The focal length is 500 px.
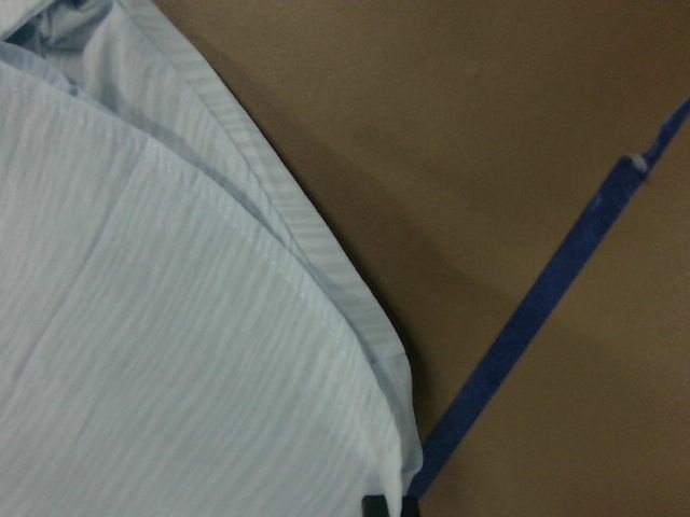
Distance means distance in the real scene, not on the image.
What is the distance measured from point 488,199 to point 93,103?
145 millimetres

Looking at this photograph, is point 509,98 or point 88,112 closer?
point 509,98

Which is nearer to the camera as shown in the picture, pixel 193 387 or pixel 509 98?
pixel 509 98

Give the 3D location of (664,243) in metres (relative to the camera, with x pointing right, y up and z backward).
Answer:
(0.101, 0.004, -0.158)

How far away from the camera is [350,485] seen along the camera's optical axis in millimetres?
170

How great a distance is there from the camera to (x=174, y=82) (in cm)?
17.5

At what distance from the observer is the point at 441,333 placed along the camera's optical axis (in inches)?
6.74

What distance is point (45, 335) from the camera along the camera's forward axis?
7.56 inches

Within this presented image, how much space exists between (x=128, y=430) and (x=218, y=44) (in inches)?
5.75

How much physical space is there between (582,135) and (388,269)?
0.076 meters

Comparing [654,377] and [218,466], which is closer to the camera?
[654,377]

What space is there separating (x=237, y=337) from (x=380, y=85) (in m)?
0.101

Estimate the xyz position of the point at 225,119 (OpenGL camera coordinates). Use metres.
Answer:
(-0.042, 0.048, -0.175)

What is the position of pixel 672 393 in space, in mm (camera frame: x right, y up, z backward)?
(106, -45, -162)

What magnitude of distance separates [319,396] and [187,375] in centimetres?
5.1

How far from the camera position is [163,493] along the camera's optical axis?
18.8 centimetres

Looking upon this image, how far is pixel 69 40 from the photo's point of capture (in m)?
0.180

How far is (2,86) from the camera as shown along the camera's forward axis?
0.185m

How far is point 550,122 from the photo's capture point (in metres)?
0.160

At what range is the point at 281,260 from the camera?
175 millimetres

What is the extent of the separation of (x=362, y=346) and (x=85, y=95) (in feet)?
0.442
